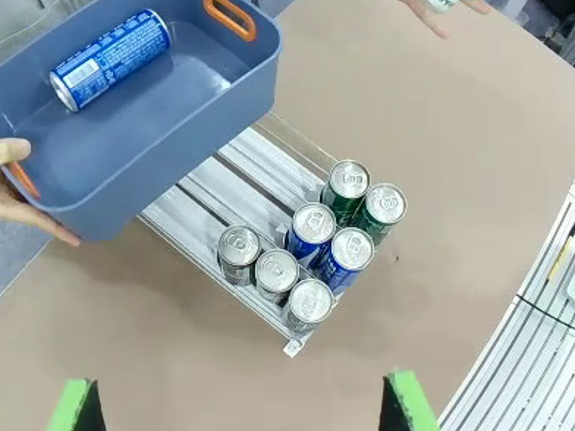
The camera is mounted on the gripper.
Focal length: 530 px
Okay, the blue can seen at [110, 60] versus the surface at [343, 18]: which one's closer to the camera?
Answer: The blue can seen at [110, 60]
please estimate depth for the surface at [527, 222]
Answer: Around 807 mm
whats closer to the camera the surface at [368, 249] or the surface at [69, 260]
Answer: The surface at [368, 249]
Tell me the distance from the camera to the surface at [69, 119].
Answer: Around 568 mm
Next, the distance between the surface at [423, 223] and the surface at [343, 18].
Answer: Around 400 mm
